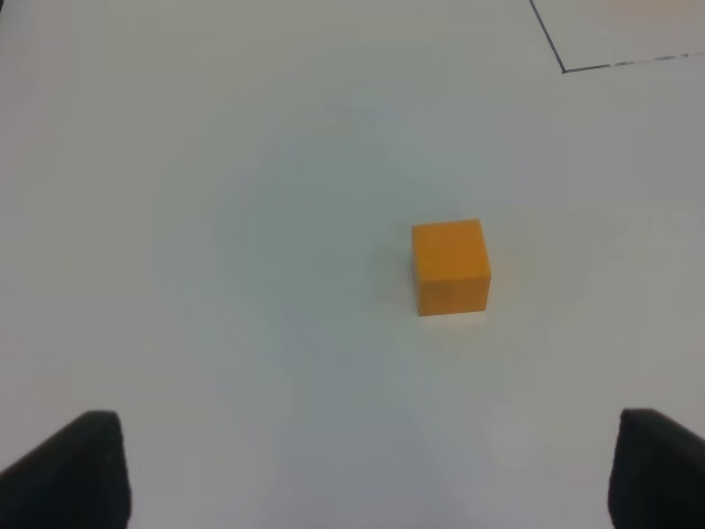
Q1. Guess how far the orange cube at 451,266 is from the lens. Roughly is fine.
A1. About 36 centimeters

Q2. Measure the straight-line distance from point 257,229 to the orange cube at 451,266. Roughly is fine.
A2. About 14 centimeters

Q3. I need the depth offset of point 508,119 relative to point 33,390, please. Roughly is fine.
A3. About 10 centimeters

